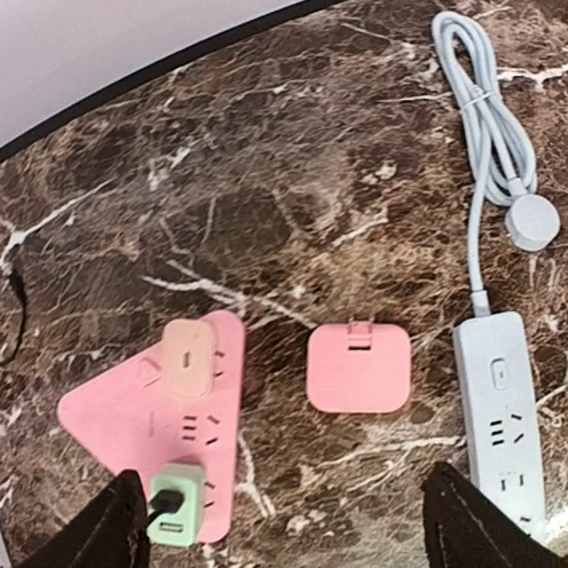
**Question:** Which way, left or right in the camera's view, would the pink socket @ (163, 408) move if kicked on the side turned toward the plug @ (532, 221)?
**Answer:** left

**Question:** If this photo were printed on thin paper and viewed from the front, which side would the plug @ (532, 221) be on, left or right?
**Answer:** right

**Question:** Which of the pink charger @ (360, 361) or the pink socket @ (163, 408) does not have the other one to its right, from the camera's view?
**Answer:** the pink charger

